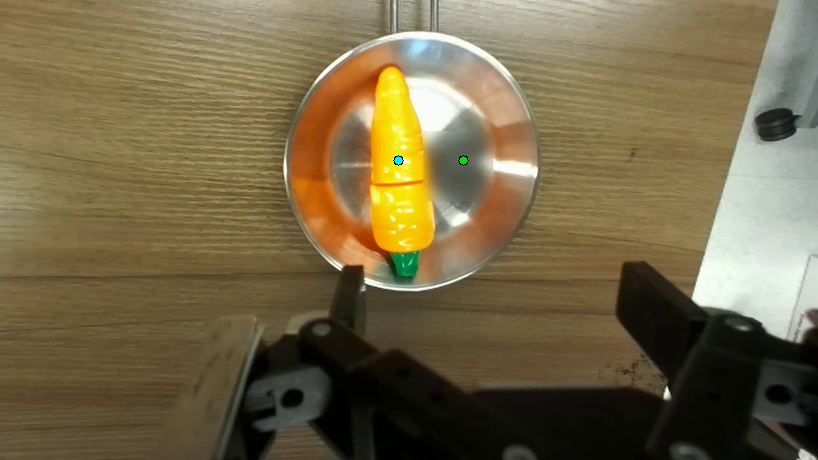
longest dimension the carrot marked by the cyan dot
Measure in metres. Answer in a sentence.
A ruler laid along the carrot marked by the cyan dot would read about 0.117 metres.
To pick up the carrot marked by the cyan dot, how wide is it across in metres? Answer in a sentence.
Measured across, the carrot marked by the cyan dot comes to 0.030 metres.
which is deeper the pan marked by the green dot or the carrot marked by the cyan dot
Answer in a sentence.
Between the pan marked by the green dot and the carrot marked by the cyan dot, the object deeper in the scene is the pan.
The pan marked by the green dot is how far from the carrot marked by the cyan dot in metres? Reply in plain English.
Straight-line distance, the carrot marked by the cyan dot to the pan marked by the green dot: 0.053 metres.
